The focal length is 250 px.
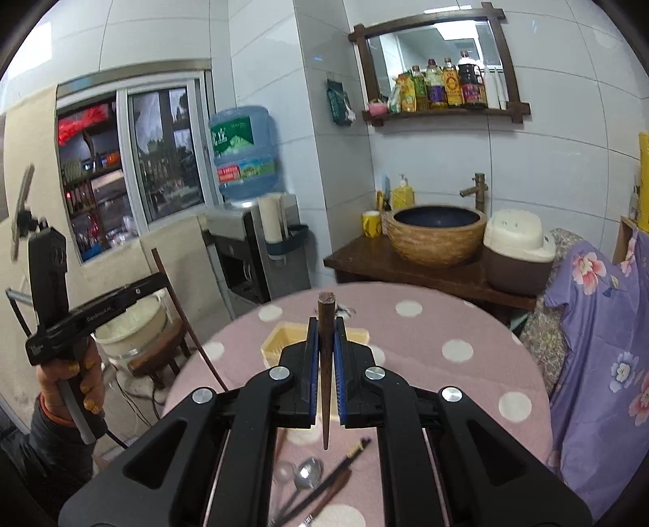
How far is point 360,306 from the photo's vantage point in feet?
2.170

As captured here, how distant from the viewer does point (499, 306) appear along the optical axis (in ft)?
2.089

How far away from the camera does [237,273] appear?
115.6 centimetres

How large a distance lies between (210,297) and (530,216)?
54.38 inches

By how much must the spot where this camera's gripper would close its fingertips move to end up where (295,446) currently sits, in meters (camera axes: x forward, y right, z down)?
(0.186, -0.049, 0.258)

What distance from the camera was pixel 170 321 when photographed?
706 millimetres

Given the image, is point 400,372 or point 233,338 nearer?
point 400,372

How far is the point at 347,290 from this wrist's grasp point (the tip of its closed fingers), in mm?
621

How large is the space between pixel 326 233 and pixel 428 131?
25.77 inches

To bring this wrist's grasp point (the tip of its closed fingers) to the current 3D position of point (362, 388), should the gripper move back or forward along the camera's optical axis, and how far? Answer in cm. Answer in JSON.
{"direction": "back", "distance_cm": 5.7}

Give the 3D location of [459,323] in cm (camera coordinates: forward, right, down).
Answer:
(52.2, 31.9, 14.7)

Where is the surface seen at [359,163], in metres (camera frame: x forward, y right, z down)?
(1.099, 0.160, -0.462)

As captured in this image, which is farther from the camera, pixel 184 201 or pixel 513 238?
pixel 184 201

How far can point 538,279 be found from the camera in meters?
0.485

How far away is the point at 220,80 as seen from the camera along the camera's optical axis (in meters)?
0.944

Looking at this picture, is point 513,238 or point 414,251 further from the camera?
point 414,251

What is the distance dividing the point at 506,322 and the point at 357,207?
0.800m

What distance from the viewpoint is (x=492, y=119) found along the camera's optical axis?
28.53 inches

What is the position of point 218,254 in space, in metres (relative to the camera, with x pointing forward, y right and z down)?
(1.119, -0.511, -0.034)

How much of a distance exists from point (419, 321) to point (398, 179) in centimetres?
79.2

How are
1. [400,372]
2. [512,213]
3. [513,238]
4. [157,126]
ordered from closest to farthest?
1. [400,372]
2. [513,238]
3. [512,213]
4. [157,126]

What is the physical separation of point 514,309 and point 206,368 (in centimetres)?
88.9

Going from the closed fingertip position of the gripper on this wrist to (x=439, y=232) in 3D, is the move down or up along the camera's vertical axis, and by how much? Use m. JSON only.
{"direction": "up", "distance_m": 0.126}

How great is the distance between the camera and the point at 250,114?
80.9cm

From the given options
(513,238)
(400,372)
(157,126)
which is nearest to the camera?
(400,372)

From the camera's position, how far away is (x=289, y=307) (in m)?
0.700

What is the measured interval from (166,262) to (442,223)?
1.194 metres
